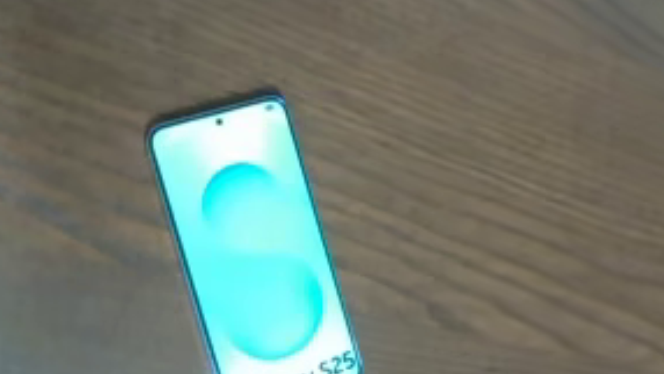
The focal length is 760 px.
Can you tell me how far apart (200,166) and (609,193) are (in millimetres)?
260

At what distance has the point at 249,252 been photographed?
35.4cm

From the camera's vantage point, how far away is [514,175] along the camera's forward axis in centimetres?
43.4

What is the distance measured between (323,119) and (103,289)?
0.135 meters

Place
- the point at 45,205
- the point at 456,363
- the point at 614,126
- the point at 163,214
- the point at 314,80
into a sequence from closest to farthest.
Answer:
the point at 45,205
the point at 163,214
the point at 314,80
the point at 456,363
the point at 614,126

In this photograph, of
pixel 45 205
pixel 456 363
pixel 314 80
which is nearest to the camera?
pixel 45 205

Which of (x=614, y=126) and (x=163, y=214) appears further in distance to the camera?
(x=614, y=126)

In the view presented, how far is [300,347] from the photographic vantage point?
0.362 meters

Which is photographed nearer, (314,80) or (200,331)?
(200,331)

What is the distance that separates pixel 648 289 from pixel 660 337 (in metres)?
0.032

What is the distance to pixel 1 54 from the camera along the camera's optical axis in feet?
1.049

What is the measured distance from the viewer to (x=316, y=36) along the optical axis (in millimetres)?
385

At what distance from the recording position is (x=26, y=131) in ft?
1.058

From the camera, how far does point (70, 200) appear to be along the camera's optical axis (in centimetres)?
32.9

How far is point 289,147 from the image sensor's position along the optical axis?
36.5 cm

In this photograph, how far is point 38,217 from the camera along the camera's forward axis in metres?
0.322

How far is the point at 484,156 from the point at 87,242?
0.219 m

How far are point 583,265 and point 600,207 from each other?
3.8 cm

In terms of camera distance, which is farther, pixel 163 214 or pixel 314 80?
pixel 314 80

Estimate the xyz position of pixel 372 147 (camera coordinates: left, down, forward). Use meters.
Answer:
(-0.021, -0.021, 0.396)

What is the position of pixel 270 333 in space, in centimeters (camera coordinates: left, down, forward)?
(2.9, 6.9, 35.6)

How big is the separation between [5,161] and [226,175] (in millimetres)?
95

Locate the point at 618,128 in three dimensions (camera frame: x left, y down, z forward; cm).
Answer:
(-17.9, -3.6, 47.2)
